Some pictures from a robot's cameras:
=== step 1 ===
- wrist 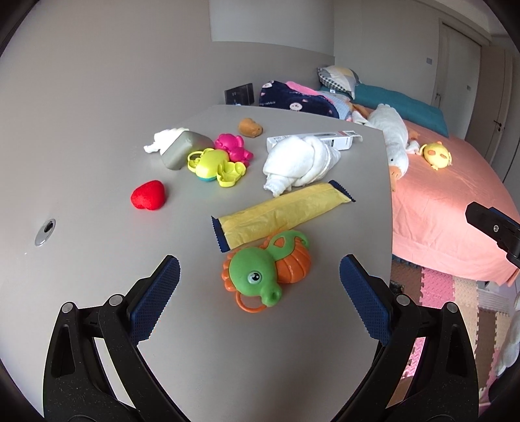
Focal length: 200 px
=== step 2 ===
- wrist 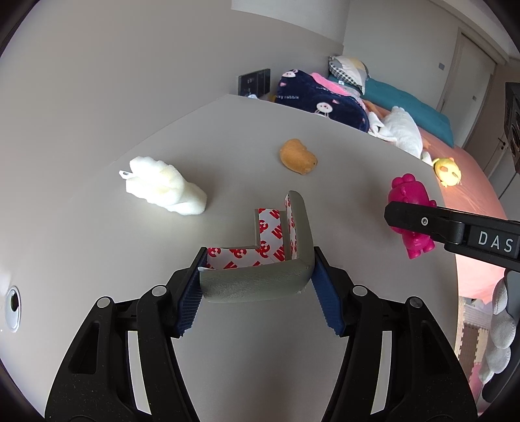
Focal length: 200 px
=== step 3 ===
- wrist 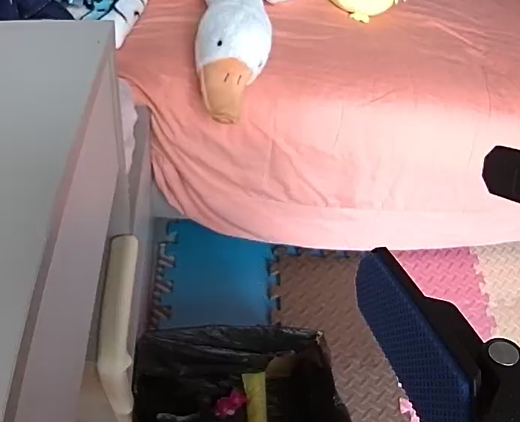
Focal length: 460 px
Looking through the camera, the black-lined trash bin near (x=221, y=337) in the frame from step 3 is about 75.6 cm away.
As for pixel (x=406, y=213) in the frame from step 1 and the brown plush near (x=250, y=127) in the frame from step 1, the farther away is pixel (x=406, y=213) in the frame from step 1.
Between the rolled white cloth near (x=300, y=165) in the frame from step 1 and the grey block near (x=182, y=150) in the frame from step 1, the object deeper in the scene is the grey block.
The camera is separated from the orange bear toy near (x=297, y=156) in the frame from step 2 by 21.8 cm.
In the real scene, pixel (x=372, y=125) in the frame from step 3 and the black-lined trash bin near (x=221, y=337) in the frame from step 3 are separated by 46.8 cm, point to point.
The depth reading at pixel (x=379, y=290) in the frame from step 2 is 14.3 cm.
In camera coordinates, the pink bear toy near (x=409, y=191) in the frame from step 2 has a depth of 11.9 cm.
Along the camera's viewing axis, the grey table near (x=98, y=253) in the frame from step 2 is 14.1 cm out.
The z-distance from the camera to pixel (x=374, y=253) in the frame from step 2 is 16.7 cm.
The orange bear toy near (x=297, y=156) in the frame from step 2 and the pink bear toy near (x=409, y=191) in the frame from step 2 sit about 12.8 cm from each other.
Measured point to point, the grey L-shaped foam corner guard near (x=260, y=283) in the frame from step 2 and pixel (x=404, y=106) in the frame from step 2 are 197.5 cm apart.
